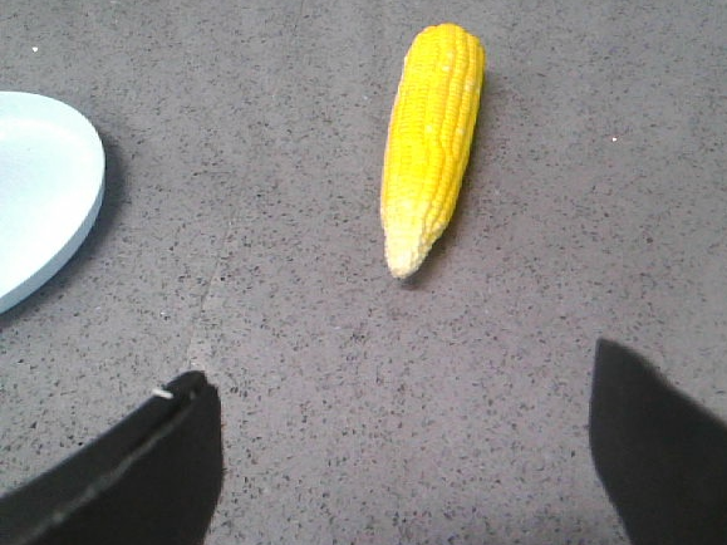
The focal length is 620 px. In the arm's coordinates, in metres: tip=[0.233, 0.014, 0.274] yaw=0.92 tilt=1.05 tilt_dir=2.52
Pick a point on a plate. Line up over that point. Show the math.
Plate: at (52, 148)
Going straight down, the gripper lands: below the picture
Gap right in the picture ≈ -0.232 m
Gap up in the picture ≈ 0.249 m
Picture right, in the arm's axes = (cos(yaw), sin(yaw)) = (cos(0.92), sin(0.92)) = (0.606, 0.796)
Picture up, in the arm's axes = (-sin(yaw), cos(yaw)) = (-0.796, 0.606)
Move = gap right * picture right + gap up * picture up = -0.232 * (0.606, 0.796) + 0.249 * (-0.796, 0.606) = (-0.339, -0.034) m
Goal = tip + move = (0.233, 0.014) + (-0.339, -0.034) = (-0.106, -0.020) m
Distance to move = sqrt((-0.339)^2 + (-0.034)^2) = 0.341 m
Already lined up (within 0.02 m)? 0.341 >= 0.02, so no
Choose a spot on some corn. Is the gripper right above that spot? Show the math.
Corn: at (431, 129)
Going straight down, the gripper lands: below the picture
Gap right in the picture ≈ 0.008 m
Gap up in the picture ≈ 0.214 m
Picture right, in the arm's axes = (cos(yaw), sin(yaw)) = (cos(0.92), sin(0.92)) = (0.606, 0.796)
Picture up, in the arm's axes = (-sin(yaw), cos(yaw)) = (-0.796, 0.606)
Move = gap right * picture right + gap up * picture up = 0.008 * (0.606, 0.796) + 0.214 * (-0.796, 0.606) = (-0.165, 0.136) m
Goal = tip + move = (0.233, 0.014) + (-0.165, 0.136) = (0.068, 0.150) m
Distance to move = sqrt((-0.165)^2 + 0.136^2) = 0.214 m
Lined up (within 0.02 m)? 0.214 >= 0.02, so no
